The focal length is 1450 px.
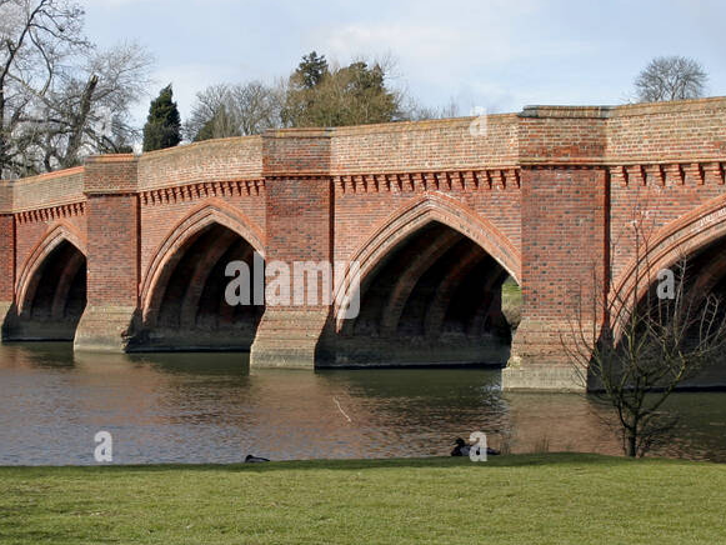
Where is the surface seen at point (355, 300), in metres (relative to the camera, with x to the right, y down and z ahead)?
(-0.18, 0.65, 33.45)

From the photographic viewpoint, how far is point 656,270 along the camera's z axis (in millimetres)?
26702

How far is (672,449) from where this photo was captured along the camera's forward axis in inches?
787

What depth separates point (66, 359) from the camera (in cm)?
3976

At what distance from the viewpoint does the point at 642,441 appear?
18.0m

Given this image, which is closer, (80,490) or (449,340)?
(80,490)

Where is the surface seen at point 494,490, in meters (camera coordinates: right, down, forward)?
(1.12, 1.87, 12.39)

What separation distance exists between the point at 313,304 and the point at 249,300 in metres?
8.75

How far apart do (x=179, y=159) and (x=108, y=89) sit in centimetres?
2757

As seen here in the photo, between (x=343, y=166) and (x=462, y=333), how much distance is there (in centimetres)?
558

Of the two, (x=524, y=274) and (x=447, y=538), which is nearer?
(x=447, y=538)

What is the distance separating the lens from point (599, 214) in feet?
90.2

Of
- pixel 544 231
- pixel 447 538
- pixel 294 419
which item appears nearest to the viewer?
pixel 447 538

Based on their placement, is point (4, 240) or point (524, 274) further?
point (4, 240)

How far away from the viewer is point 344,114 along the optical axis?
62255 mm

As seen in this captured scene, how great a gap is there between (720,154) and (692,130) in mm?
853

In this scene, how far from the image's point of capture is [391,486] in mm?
12575

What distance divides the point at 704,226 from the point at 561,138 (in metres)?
3.45

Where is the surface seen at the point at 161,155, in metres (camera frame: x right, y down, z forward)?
(-5.69, -3.30, 40.83)

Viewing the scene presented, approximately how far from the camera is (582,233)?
2755cm

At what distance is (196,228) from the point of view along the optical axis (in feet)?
129

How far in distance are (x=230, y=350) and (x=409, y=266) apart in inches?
406

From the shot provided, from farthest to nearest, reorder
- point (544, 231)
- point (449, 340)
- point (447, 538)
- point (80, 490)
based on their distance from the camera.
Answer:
point (449, 340), point (544, 231), point (80, 490), point (447, 538)
